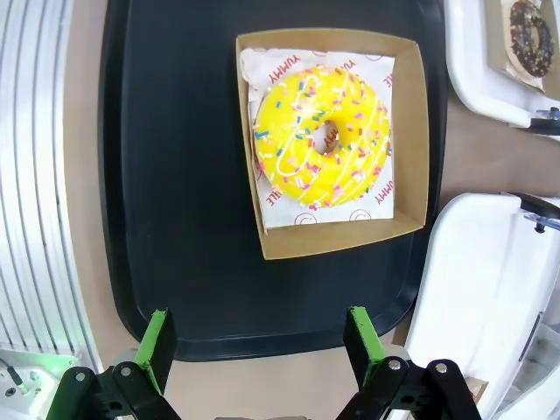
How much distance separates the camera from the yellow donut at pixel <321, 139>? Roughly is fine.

21 cm

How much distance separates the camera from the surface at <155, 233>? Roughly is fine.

22 cm

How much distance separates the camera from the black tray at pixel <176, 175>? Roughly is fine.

21 cm

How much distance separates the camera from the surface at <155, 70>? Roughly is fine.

19 cm

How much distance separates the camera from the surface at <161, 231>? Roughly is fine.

22 cm

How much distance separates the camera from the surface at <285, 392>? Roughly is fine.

29 cm

